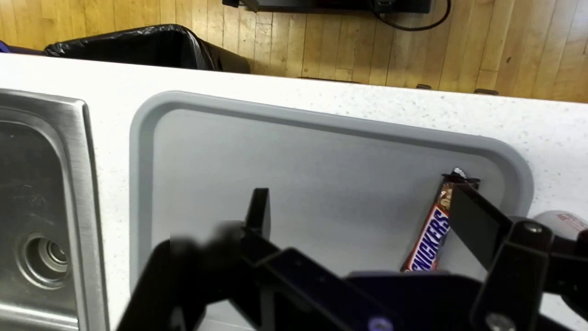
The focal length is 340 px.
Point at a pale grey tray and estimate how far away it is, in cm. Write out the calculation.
Location: (350, 170)
Edge pixels: (130, 191), (528, 166)
Span in the image = sqrt((528 - 130)**2 + (191 - 166)**2) = 399 px
True span ~ 41.2 cm
Depth = focal length * true span / span in the image = 340 * 41.2 / 399 = 35.1 cm
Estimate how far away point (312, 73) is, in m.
1.190
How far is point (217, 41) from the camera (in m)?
1.208
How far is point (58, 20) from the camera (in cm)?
127.6
